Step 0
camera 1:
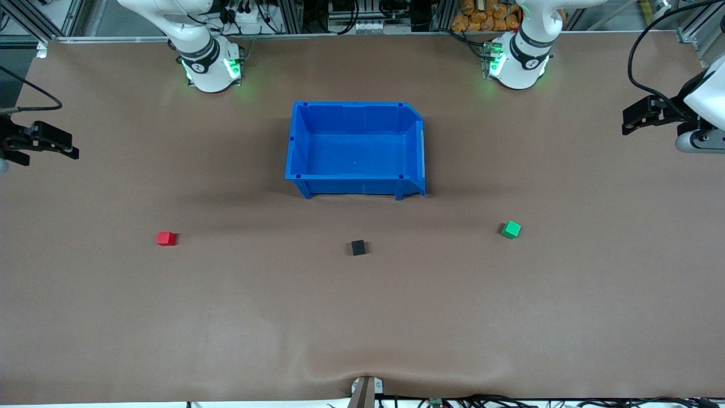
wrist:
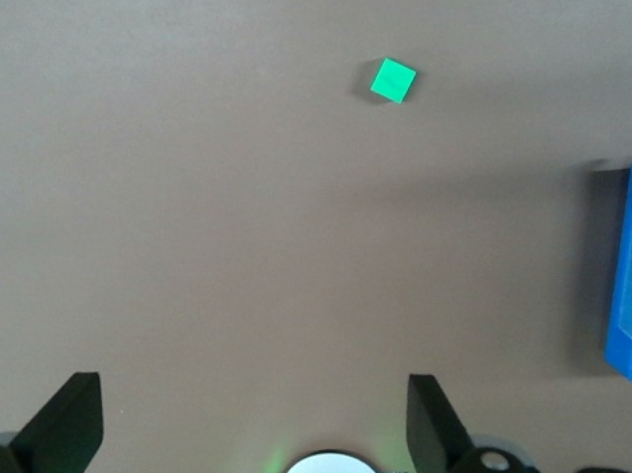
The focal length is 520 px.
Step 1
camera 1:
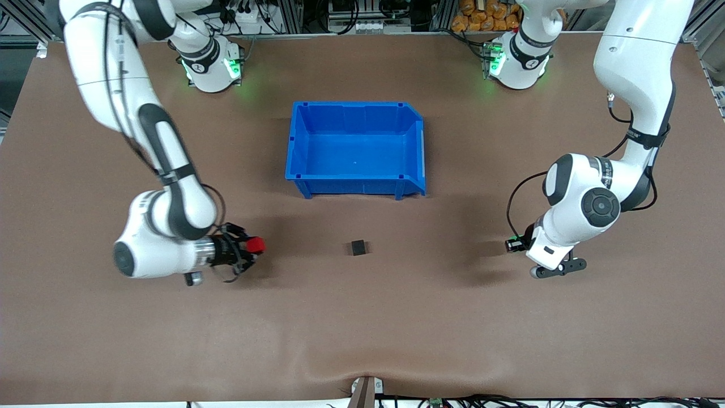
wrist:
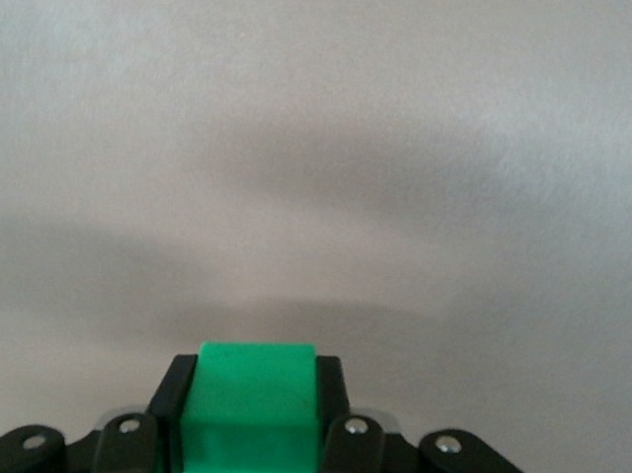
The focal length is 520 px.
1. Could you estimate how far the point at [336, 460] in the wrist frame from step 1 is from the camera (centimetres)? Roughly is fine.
10
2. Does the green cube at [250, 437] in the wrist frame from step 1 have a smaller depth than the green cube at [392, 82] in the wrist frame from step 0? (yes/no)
Yes.
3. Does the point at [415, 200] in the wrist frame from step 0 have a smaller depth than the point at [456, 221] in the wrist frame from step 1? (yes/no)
No.
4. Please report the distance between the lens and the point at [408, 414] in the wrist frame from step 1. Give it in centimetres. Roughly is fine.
22
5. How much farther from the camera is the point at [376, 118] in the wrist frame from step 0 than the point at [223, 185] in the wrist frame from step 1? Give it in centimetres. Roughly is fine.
38
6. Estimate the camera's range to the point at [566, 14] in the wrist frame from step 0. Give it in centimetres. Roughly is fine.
54
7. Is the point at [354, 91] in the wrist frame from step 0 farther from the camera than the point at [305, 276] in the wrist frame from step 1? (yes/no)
Yes.
